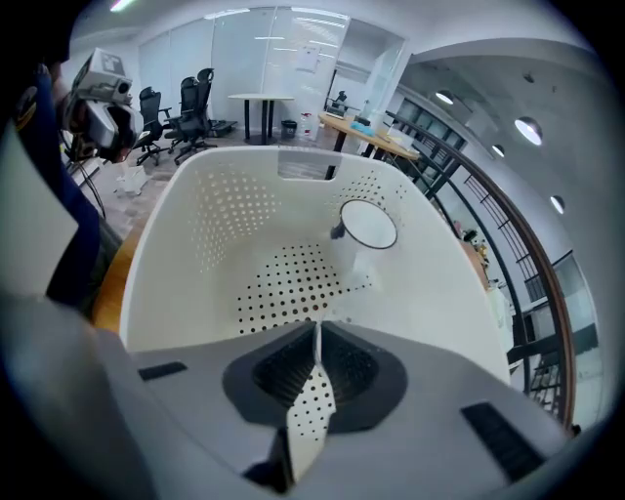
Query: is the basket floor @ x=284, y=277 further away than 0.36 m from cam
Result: No
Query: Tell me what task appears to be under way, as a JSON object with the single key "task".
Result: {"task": "placing an item into a basket or picking it out"}
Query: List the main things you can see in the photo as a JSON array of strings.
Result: ["perforated basket", "white cup with a dark rim", "gripper", "office chairs", "tables", "railing", "ceiling lamps", "glass partition", "person"]
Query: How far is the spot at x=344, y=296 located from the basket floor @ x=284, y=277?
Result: That's roughly 0.091 m.
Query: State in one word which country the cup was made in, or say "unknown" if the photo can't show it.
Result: Unknown
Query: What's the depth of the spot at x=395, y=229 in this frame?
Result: The depth is 0.181 m.
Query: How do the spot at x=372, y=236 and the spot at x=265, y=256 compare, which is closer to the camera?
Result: The spot at x=372, y=236 is nearer.
